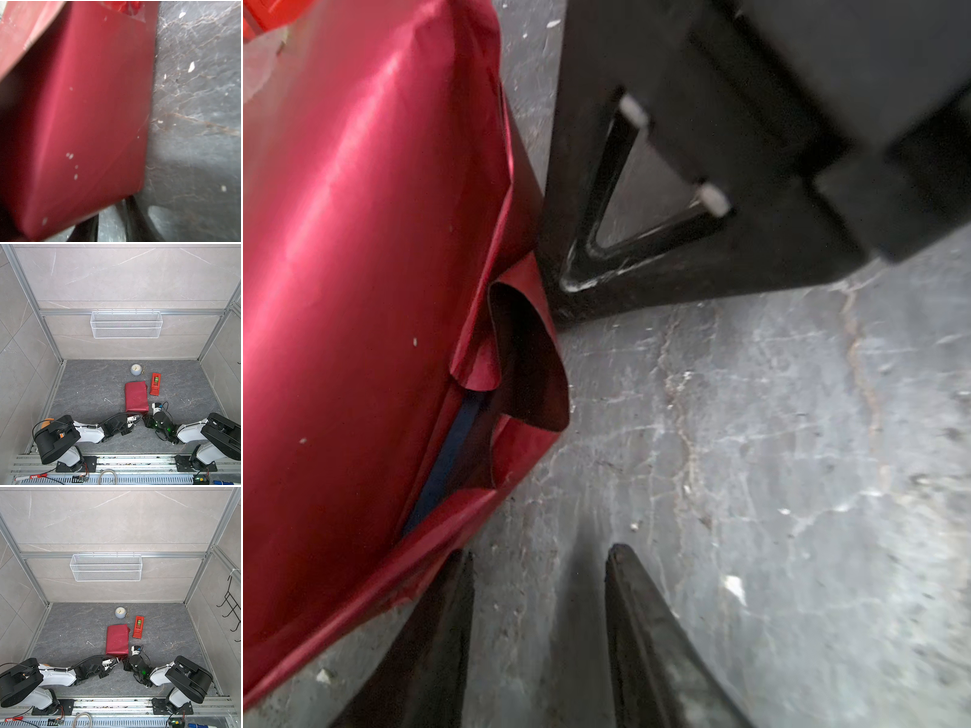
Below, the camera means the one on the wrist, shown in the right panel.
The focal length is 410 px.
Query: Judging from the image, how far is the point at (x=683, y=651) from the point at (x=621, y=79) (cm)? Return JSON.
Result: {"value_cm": 9.1}
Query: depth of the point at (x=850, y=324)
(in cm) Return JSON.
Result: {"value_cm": 12.8}
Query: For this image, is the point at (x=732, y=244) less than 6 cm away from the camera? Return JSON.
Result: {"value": false}
